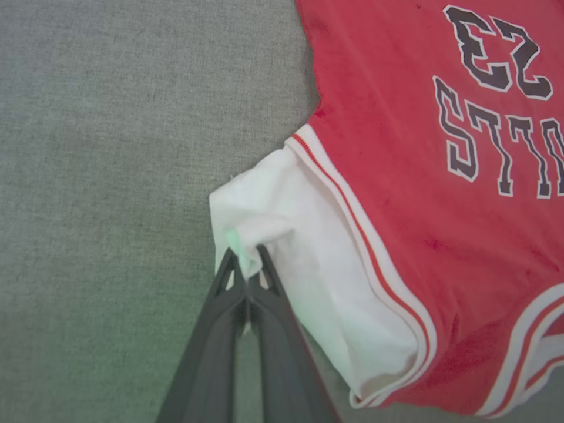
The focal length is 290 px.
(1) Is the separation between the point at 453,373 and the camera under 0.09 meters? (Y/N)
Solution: N
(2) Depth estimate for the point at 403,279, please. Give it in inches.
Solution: 5.8
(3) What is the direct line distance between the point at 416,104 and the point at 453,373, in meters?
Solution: 0.152
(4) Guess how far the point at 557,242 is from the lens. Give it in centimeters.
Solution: 19.2
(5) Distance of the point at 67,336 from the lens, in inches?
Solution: 4.5
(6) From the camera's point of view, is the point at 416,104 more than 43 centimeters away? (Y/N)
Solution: N
